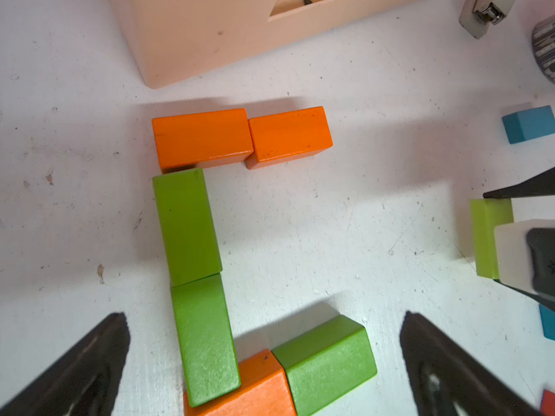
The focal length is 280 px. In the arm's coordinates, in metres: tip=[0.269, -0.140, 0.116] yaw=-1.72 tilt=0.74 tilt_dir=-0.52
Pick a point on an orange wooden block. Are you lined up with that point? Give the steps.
Orange wooden block: pixel (289, 136)
Going straight down, the gripper lands at: (221, 291)
Offset right in the image ~ 0.043 m
Offset up in the image ~ 0.090 m
Image right, in the arm's axes = (cos(yaw), sin(yaw)) = (cos(-1.72), sin(-1.72)) = (-0.149, -0.989)
Image up, in the arm's axes = (-sin(yaw), cos(yaw)) = (0.989, -0.149)
Move = offset right * image right + offset up * image up = 0.043 * (-0.149, -0.989) + 0.090 * (0.989, -0.149) = (0.083, -0.056) m
Goal = tip + move = (0.269, -0.140) + (0.083, -0.056) = (0.352, -0.196) m
Distance to move = sqrt(0.083**2 + (-0.056)**2) = 0.100 m
Lined up (within 0.02 m)? 0.100 >= 0.02, so no
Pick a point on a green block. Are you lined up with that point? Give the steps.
Green block: pixel (326, 359)
Going straight down, the gripper lands at: (221, 291)
Offset right in the image ~ 0.066 m
Offset up in the image ~ -0.041 m
Image right, in the arm's axes = (cos(yaw), sin(yaw)) = (cos(-1.72), sin(-1.72)) = (-0.149, -0.989)
Image up, in the arm's axes = (-sin(yaw), cos(yaw)) = (0.989, -0.149)
Move = offset right * image right + offset up * image up = 0.066 * (-0.149, -0.989) + (-0.041) * (0.989, -0.149) = (-0.050, -0.059) m
Goal = tip + move = (0.269, -0.140) + (-0.050, -0.059) = (0.219, -0.199) m
Distance to move = sqrt((-0.050)**2 + (-0.059)**2) = 0.077 m
Lined up (within 0.02 m)? 0.077 >= 0.02, so no
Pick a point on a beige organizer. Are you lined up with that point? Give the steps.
Beige organizer: pixel (197, 21)
Going straight down, the gripper lands at: (221, 291)
Offset right in the image ~ -0.024 m
Offset up in the image ~ 0.130 m
Image right, in the arm's axes = (cos(yaw), sin(yaw)) = (cos(-1.72), sin(-1.72)) = (-0.149, -0.989)
Image up, in the arm's axes = (-sin(yaw), cos(yaw)) = (0.989, -0.149)
Move = offset right * image right + offset up * image up = -0.024 * (-0.149, -0.989) + 0.130 * (0.989, -0.149) = (0.132, 0.004) m
Goal = tip + move = (0.269, -0.140) + (0.132, 0.004) = (0.401, -0.136) m
Distance to move = sqrt(0.132**2 + 0.004**2) = 0.132 m
Lined up (within 0.02 m)? 0.132 >= 0.02, so no
